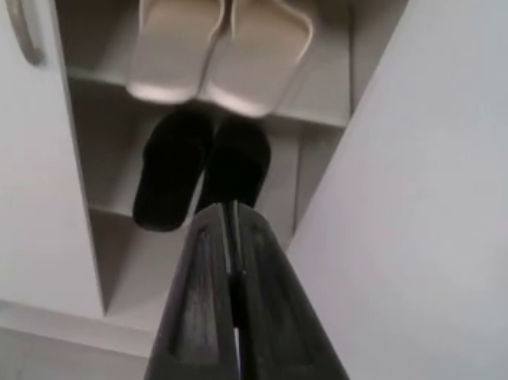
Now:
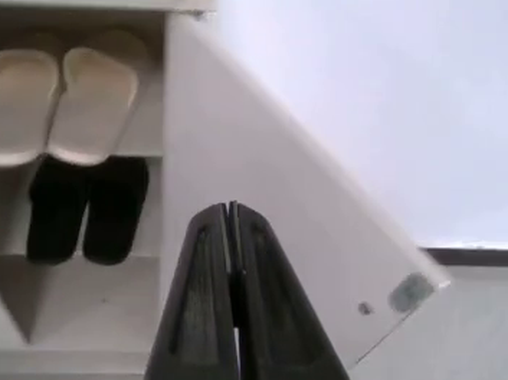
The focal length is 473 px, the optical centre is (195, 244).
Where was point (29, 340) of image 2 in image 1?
[107, 310]
